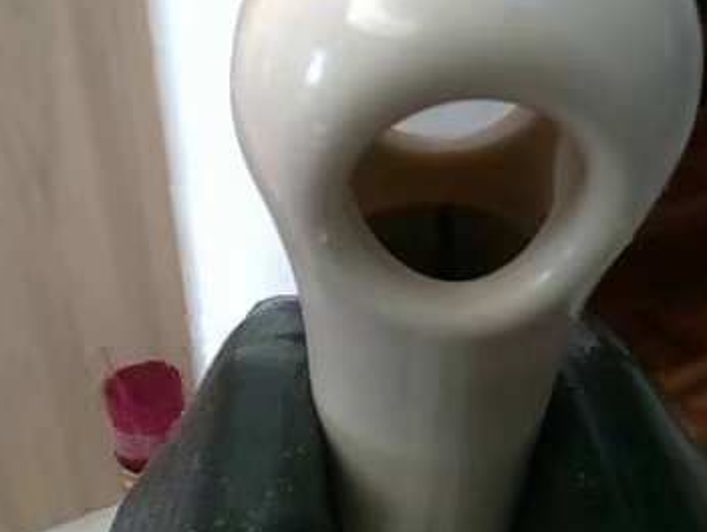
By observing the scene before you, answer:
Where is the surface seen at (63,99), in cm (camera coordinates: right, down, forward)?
(-30.2, -17.2, 85.5)

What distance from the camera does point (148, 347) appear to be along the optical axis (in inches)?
40.40

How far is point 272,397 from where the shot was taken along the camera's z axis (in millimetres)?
69

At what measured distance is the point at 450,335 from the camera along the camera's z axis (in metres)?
0.059

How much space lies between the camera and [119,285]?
968 millimetres

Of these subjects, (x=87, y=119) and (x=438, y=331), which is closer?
(x=438, y=331)

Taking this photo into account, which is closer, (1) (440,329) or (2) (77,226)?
(1) (440,329)

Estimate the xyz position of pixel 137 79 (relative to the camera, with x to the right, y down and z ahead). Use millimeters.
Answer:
(-229, -198, 875)

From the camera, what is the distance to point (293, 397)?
0.227 feet

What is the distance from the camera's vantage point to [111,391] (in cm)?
85.0

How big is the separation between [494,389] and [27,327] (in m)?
0.961

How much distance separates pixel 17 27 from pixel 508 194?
85.8 centimetres

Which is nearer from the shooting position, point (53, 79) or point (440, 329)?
point (440, 329)

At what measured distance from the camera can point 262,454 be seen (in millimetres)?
63

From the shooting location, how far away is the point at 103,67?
33.77 inches

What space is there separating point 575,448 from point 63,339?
0.973 m

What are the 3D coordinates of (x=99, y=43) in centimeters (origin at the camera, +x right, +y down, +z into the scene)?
(-26.1, -22.9, 84.7)

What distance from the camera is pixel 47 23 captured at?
82.5 centimetres

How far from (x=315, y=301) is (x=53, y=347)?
3.202 feet

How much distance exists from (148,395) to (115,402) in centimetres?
3.3

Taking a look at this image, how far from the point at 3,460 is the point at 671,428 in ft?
3.507
